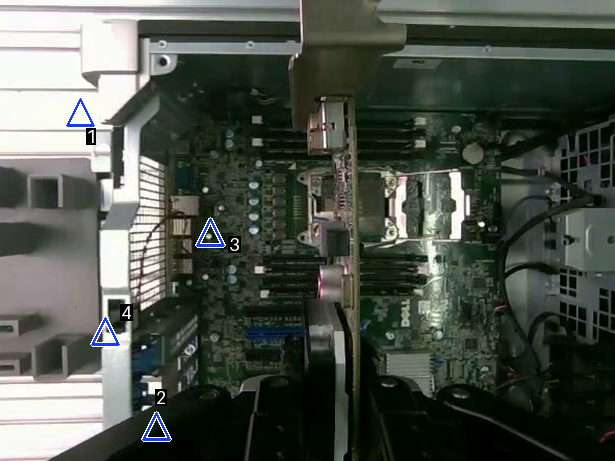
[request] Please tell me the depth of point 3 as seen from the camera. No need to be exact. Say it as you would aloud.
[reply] thirty-eight centimetres
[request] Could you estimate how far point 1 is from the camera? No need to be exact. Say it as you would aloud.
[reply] thirty-nine centimetres
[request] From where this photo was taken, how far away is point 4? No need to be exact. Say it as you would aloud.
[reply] twenty-three centimetres
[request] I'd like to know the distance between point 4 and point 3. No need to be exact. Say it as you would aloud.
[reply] sixteen centimetres
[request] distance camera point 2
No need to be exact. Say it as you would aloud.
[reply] nine centimetres
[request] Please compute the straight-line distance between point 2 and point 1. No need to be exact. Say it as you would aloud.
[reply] thirty-nine centimetres
